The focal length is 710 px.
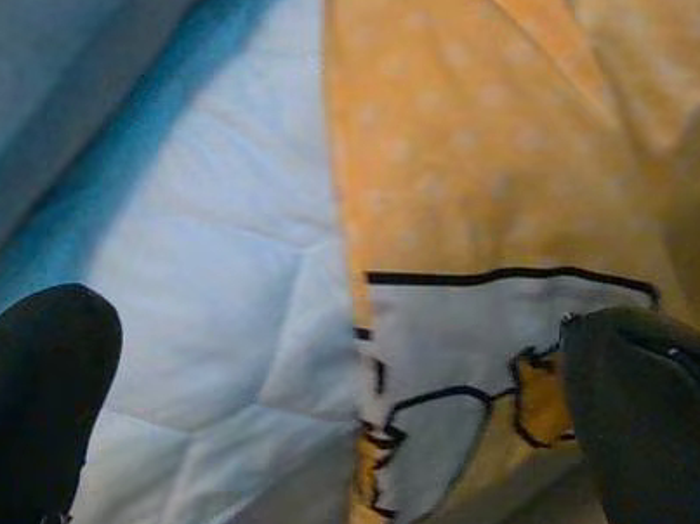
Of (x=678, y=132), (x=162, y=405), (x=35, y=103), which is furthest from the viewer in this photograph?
(x=678, y=132)

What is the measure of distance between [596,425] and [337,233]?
0.28 metres

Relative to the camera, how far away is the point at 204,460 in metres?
0.35

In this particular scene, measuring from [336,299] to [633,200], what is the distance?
16.2 cm

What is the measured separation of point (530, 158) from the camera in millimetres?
357

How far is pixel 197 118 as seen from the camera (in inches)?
15.25

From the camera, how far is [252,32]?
41.0 cm

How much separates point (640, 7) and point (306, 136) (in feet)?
0.58

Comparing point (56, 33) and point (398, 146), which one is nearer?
point (56, 33)

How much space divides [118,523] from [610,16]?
353mm

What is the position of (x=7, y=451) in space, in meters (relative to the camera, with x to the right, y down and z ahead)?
(-0.033, 0.018, 0.065)

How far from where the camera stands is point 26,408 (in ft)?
0.23

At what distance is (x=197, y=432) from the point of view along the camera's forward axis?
34.7 cm

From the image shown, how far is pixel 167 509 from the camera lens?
352 millimetres

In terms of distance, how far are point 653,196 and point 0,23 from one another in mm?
330

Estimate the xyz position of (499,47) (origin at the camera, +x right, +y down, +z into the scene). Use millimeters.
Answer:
(73, -105, 359)

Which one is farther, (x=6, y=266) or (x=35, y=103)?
(x=6, y=266)

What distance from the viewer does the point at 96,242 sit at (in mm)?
359

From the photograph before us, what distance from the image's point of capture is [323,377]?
368mm

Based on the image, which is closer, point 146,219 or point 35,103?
point 35,103

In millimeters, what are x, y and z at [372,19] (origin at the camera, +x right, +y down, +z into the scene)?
(12, -127, 378)

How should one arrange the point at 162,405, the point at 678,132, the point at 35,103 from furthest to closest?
the point at 678,132, the point at 162,405, the point at 35,103

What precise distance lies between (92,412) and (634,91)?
346 mm
